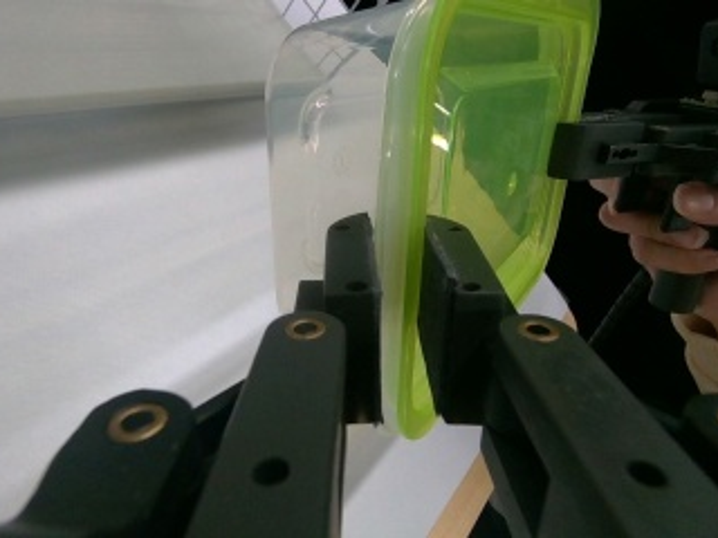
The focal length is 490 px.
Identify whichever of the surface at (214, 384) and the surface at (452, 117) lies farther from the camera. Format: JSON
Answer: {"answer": "surface at (214, 384)"}
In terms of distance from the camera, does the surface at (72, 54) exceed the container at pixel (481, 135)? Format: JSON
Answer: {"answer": true}
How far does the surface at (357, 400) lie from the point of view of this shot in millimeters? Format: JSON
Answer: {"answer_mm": 87}
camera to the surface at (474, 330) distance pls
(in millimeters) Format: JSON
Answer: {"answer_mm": 84}
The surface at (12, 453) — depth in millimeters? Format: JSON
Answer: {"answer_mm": 178}
